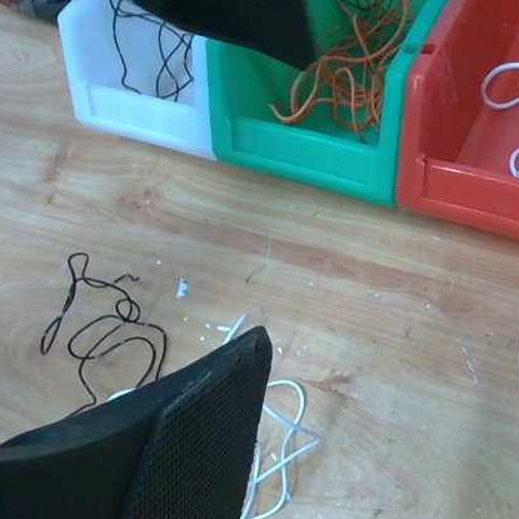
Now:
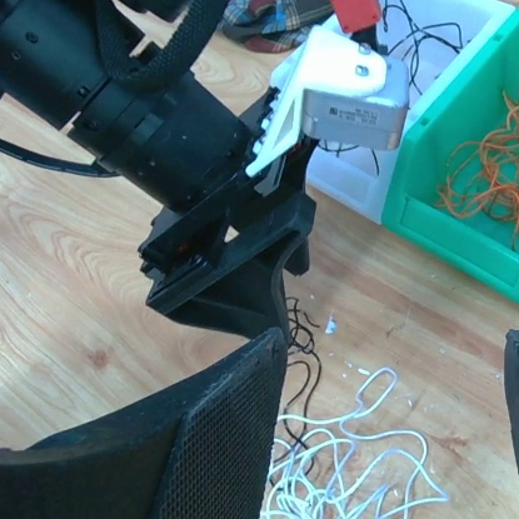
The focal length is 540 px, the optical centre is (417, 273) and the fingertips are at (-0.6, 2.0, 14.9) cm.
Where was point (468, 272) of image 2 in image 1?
[317, 183]
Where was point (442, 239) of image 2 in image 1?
[281, 154]
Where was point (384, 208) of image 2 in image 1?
[212, 137]
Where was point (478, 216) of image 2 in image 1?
[319, 120]
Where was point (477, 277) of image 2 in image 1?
[328, 186]
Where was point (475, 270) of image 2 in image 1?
[324, 178]
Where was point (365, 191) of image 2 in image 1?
[187, 125]
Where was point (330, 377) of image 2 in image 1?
[184, 344]
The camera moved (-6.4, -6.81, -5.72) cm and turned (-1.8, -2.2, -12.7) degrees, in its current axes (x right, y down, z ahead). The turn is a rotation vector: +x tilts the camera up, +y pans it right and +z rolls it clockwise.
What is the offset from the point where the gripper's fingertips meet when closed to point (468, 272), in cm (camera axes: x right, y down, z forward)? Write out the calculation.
Match in image 1: (317, 183)
Lens distortion: small
With the camera's turn undone = (317, 183) rotated by (1.8, 2.2, 12.7) degrees = (362, 149)
Parallax in y = 149 − 272 = -123 px
Pixels from centre = 149 − 273 = -124 px
Depth = (focal length × move down − pixels from centre × move ahead) ÷ parallax = (540 × (-6.81) − (-124) × (-5.72)) ÷ (-123) = (-3677.4 − 709.28) ÷ (-123) = -4386.68 ÷ (-123) = 35.7 cm
Right of the camera = (x − centre x) × depth ÷ focal length = (468 − 417) × 35.7 ÷ 540 = 3.4 cm
Down from the camera = (y − centre y) × depth ÷ focal length = (272 − 273) × 35.7 ÷ 540 = -0.1 cm
Offset = (right, down, depth) − fingertips = (3.4, -0.1, 35.7) − (-0.6, 2.0, 14.9) = (4.0, -2.1, 20.8) cm
Between the fingers? no
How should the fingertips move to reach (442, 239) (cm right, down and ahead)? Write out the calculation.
Match in image 1: (281, 154)
Lens distortion: small
With the camera's turn undone = (281, 154) rotated by (1.8, 2.2, 12.7) degrees = (333, 112)
Parallax in y = 112 − 239 = -127 px
Pixels from centre = 112 − 273 = -161 px
Depth = (focal length × move down − pixels from centre × move ahead) ÷ parallax = (540 × (-6.81) − (-161) × (-5.72)) ÷ (-127) = (-3677.4 − 920.92) ÷ (-127) = -4598.32 ÷ (-127) = 36.2 cm
Right of the camera = (x − centre x) × depth ÷ focal length = (442 − 417) × 36.2 ÷ 540 = 1.7 cm
Down from the camera = (y − centre y) × depth ÷ focal length = (239 − 273) × 36.2 ÷ 540 = -2.3 cm
Offset = (right, down, depth) − fingertips = (1.7, -2.3, 36.2) − (-0.6, 2.0, 14.9) = (2.3, -4.3, 21.3) cm
Between the fingers? no
